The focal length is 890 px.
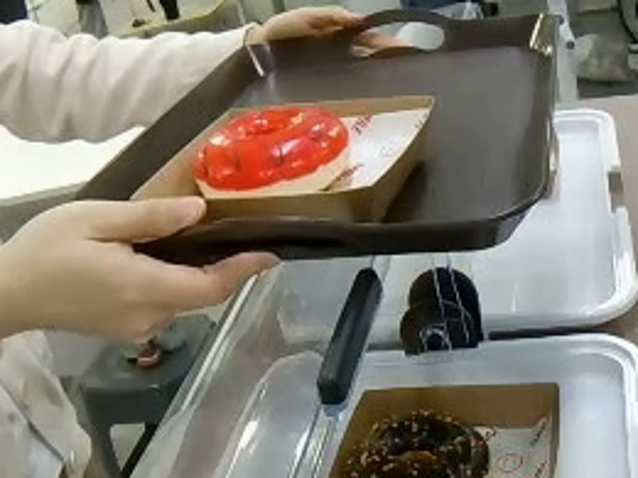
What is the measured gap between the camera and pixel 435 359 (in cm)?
64.7

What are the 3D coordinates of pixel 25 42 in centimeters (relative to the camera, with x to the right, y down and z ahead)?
(-26.8, -18.2, 77.3)

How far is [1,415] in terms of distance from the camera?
0.69 metres

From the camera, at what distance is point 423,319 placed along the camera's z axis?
65.6 centimetres

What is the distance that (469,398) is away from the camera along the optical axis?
59.9cm

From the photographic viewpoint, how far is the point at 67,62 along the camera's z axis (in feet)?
2.56

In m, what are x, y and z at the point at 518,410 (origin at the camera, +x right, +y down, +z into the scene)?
(0.136, 0.116, 0.588)

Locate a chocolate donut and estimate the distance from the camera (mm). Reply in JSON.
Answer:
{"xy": [413, 462], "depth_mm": 550}

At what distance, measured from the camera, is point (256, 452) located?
0.63 m

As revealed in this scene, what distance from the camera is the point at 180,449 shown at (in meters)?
0.62

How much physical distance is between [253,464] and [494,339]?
8.19 inches

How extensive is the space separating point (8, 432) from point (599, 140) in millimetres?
669

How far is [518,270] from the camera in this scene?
76.5 cm

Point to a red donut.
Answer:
(273,145)
